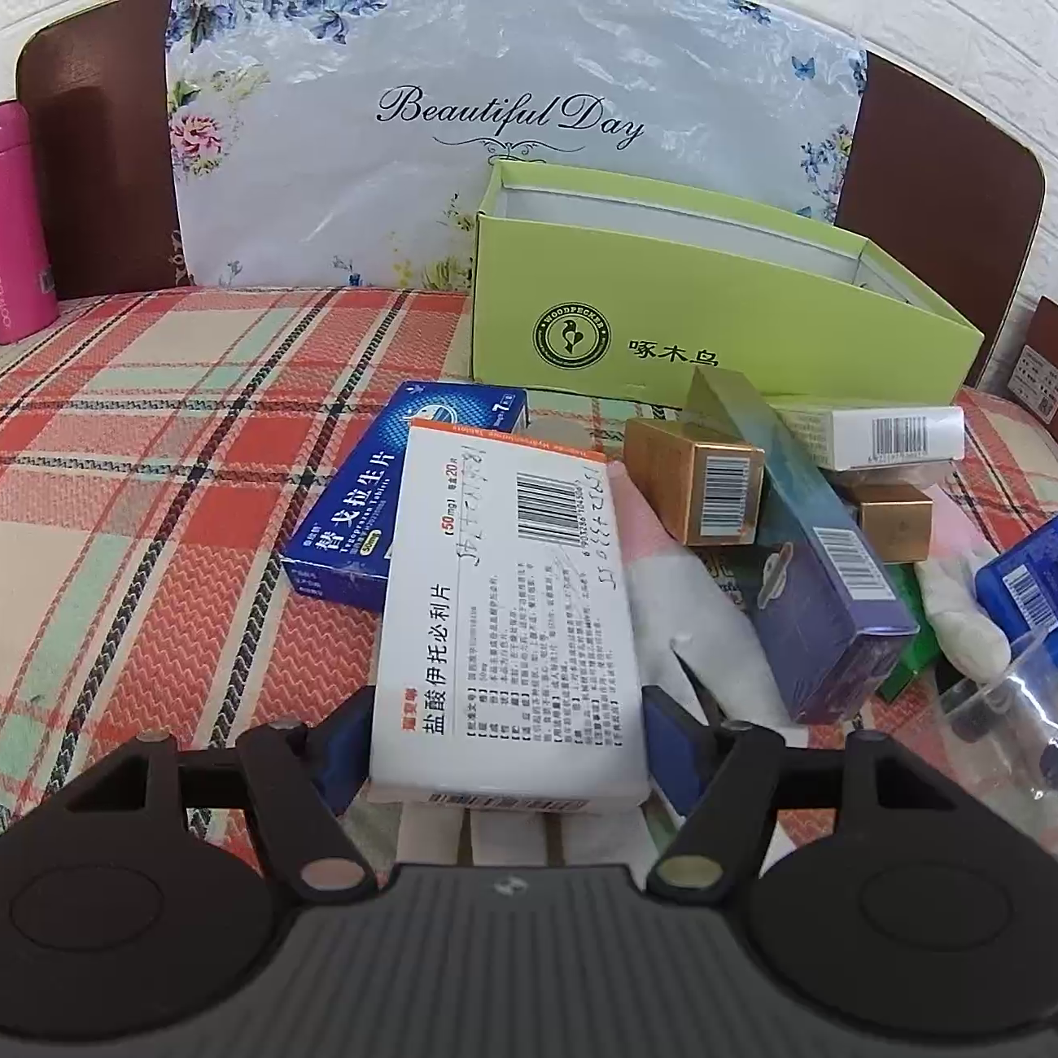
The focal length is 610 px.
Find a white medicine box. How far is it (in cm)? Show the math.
Pixel: (506, 610)
Endpoints: (384, 607), (631, 622)
Apparent span = √((631 - 384)² + (622 - 607)²) = 247 px
Physical span ≈ 6.3 cm
Depth = focal length · physical span / apparent span = 610 · 6.3 / 247 = 15.6 cm
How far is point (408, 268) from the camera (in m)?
0.399
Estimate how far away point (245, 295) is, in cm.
36.8
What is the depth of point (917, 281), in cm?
29.5
